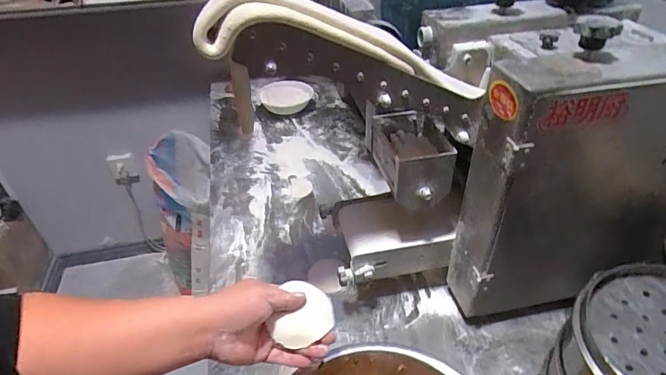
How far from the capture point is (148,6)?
1.11m

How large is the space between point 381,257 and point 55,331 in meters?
0.44

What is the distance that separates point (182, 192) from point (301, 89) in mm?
491

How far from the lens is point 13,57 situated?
125.3cm

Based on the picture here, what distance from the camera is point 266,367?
0.64m

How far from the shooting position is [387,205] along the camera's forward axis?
760 millimetres

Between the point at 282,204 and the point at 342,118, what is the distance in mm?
385

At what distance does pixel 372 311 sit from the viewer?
0.71 meters

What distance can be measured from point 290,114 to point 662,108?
2.938 ft

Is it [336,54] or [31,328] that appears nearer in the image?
[31,328]

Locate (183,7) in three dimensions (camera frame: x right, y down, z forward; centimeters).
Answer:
(-38.4, -46.3, 109.2)

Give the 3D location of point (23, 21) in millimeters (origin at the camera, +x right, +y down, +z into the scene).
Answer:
(-849, -455, 1166)

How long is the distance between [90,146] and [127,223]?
34.2 centimetres

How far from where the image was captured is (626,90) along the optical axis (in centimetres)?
46.0

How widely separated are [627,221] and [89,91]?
140.1cm

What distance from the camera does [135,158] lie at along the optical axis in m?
1.53

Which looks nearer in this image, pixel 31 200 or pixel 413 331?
pixel 413 331

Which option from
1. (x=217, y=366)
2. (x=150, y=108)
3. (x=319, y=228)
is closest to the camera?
(x=217, y=366)

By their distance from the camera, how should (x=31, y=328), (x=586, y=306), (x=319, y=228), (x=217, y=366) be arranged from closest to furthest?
(x=31, y=328) → (x=586, y=306) → (x=217, y=366) → (x=319, y=228)

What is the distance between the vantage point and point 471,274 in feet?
2.08

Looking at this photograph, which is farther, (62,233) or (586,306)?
(62,233)

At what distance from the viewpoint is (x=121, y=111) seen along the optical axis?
4.804 ft

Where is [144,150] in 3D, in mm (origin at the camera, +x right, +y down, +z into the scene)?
(-669, -131, 1504)
